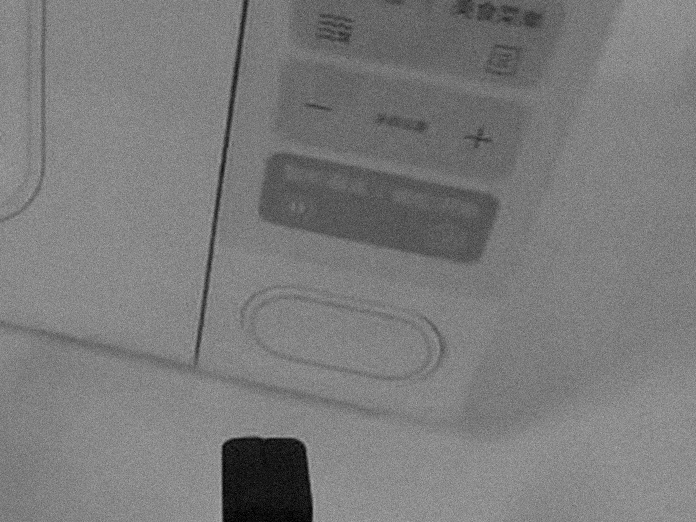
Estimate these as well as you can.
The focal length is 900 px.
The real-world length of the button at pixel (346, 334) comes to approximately 5.5 centimeters.
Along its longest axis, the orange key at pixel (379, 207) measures 5.9 centimeters.
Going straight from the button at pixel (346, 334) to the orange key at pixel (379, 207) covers 4.6 centimeters.
